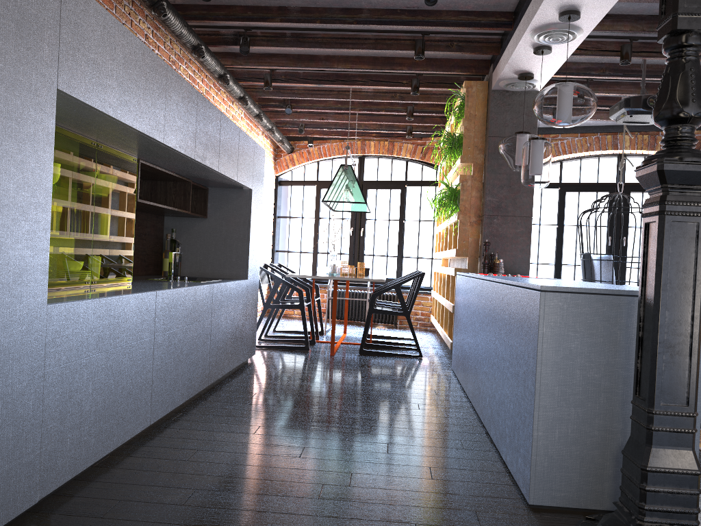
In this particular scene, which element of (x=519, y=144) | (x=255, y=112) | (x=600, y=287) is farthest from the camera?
(x=255, y=112)

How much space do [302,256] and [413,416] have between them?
42244 millimetres

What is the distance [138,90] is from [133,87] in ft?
0.16

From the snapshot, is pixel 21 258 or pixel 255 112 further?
pixel 255 112

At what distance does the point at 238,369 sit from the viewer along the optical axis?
474 cm

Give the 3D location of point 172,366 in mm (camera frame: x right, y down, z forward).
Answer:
(-947, 532, 3237)

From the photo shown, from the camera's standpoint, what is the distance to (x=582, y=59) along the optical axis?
5.25 m

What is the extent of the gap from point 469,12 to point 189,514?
3.77 metres

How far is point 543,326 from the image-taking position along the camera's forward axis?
2278mm

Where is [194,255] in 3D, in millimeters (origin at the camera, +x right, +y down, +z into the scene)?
(-1248, -95, 4865)

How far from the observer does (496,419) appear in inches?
119

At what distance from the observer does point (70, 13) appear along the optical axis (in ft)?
6.77

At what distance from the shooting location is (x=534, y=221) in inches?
1738

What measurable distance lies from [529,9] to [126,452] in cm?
340

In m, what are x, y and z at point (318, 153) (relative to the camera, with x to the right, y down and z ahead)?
(-0.47, -1.68, 8.96)

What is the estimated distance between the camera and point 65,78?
6.74ft

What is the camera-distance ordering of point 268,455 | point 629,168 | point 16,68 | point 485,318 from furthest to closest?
1. point 629,168
2. point 485,318
3. point 268,455
4. point 16,68

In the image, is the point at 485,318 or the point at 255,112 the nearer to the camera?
the point at 485,318

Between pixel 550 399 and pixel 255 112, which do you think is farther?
pixel 255 112

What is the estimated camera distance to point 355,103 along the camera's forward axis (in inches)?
275

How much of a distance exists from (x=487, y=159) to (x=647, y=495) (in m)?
3.67

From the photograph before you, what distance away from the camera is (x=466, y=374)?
167 inches

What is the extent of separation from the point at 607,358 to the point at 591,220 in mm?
43858
